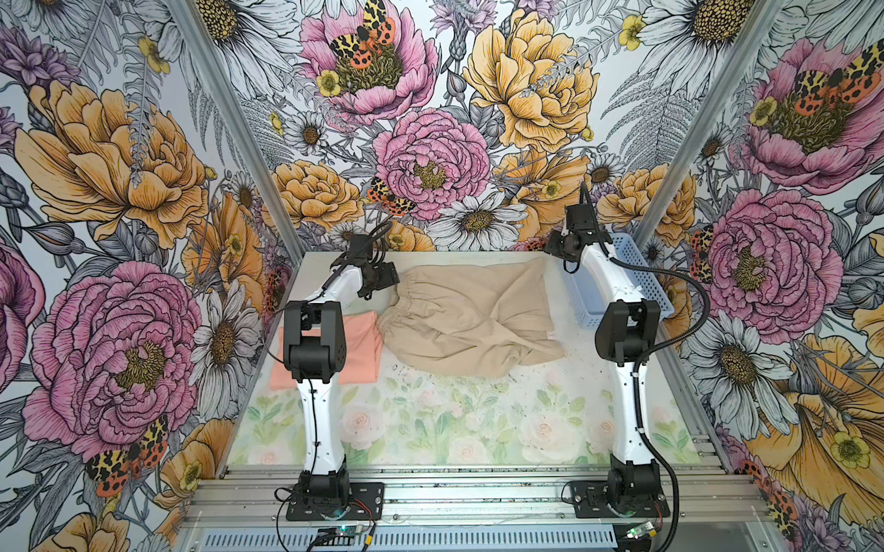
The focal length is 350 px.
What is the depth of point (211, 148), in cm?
83.4
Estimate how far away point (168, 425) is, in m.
0.699
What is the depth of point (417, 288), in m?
1.096
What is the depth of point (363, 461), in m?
0.810
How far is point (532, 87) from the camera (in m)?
0.863
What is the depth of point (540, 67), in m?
0.828
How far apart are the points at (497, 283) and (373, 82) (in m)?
0.650
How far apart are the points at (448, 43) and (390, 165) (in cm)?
34.4
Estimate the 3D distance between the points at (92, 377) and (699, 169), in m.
1.378
